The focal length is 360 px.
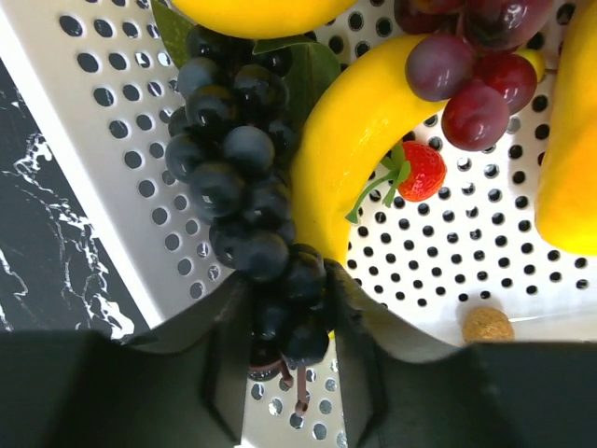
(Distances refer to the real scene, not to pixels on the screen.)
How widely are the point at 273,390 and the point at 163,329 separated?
11.1 centimetres

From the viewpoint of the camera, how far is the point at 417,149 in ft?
0.517

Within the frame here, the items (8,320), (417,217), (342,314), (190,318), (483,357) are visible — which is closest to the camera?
(483,357)

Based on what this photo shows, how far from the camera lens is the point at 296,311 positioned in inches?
4.85

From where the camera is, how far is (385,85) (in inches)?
5.08

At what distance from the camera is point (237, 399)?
0.103m

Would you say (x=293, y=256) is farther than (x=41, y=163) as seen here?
No

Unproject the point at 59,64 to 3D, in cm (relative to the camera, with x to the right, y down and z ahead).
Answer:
(-7.8, -5.3, 11.7)

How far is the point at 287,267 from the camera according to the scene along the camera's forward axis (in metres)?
0.121

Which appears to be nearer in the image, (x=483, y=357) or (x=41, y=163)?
(x=483, y=357)

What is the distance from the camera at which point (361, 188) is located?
150 mm

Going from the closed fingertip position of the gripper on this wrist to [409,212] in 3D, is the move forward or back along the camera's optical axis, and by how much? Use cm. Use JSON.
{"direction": "forward", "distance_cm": 3.2}

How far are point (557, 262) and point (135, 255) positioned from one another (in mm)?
187

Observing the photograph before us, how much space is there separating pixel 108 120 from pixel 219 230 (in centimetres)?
5.7

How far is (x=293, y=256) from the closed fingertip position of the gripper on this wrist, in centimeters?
2.7

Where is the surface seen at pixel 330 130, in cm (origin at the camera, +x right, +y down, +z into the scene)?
(1.2, -3.6, 13.6)

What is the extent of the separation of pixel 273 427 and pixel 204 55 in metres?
0.161

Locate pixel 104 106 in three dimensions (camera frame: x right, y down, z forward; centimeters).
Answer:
(-7.0, -4.3, 12.8)

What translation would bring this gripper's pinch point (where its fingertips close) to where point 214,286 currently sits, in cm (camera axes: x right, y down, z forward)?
(-3.6, 0.6, 0.9)

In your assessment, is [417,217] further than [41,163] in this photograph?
No

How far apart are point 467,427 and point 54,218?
0.289m

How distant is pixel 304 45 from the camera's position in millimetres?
152

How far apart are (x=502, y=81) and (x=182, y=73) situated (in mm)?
110

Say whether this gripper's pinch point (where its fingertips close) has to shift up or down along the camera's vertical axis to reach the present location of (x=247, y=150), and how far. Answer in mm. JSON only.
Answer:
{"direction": "up", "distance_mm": 44}

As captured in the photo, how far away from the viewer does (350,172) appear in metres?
0.143

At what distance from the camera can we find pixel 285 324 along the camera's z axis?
0.396ft

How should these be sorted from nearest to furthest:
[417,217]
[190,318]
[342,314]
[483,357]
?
[483,357] < [190,318] < [342,314] < [417,217]
